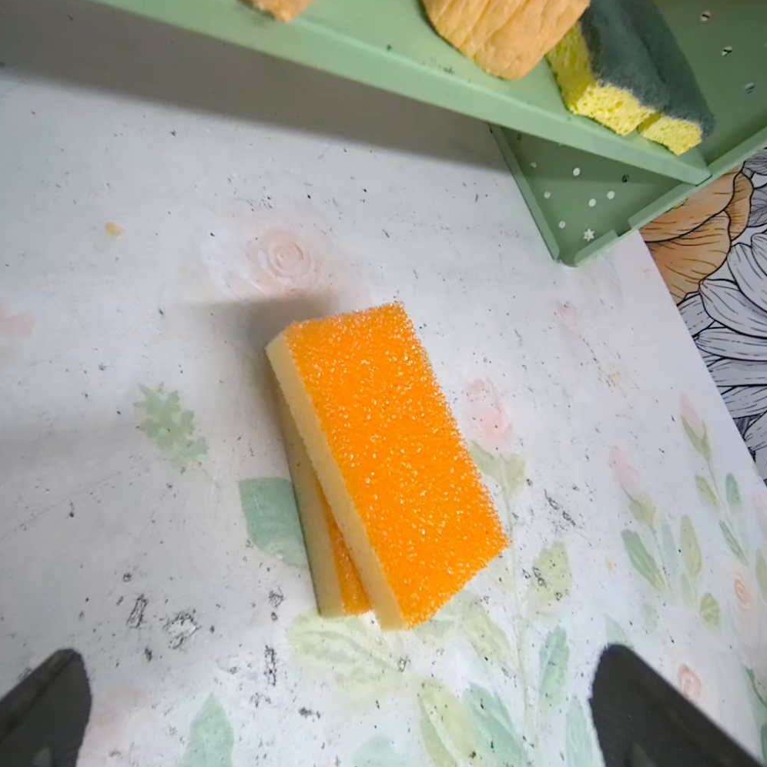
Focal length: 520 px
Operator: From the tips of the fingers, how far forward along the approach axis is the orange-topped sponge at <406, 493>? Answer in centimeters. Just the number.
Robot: 10
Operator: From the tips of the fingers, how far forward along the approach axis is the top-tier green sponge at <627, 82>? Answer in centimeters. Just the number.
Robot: 19
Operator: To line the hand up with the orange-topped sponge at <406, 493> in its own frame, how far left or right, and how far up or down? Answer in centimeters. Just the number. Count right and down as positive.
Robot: [+3, +4]
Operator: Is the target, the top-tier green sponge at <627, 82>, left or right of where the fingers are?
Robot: right
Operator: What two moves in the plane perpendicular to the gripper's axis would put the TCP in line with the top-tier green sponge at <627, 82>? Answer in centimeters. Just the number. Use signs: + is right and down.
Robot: [+13, -10]
